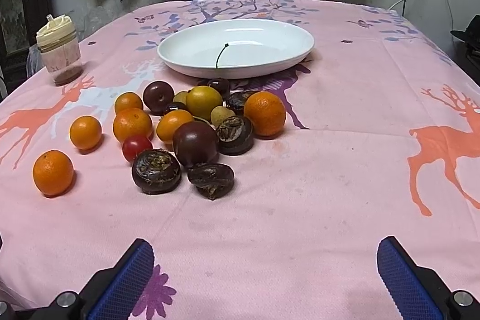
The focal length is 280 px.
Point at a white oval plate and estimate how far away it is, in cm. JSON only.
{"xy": [263, 46], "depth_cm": 46.7}
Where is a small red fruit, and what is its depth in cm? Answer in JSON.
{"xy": [135, 145], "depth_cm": 23.8}
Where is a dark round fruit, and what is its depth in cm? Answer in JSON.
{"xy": [155, 169], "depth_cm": 21.6}
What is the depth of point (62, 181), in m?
0.210
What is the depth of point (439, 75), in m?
0.391
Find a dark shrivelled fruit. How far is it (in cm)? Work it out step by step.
Location: (213, 181)
Endpoints: (195, 185), (234, 176)
Size in pixels = sqrt((234 - 195)^2 + (185 - 176)^2) = 40 px
True size ≈ 3.2 cm
Depth = focal length * true size / size in pixels = 280 * 3.2 / 40 = 22.4 cm
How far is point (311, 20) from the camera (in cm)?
63.7
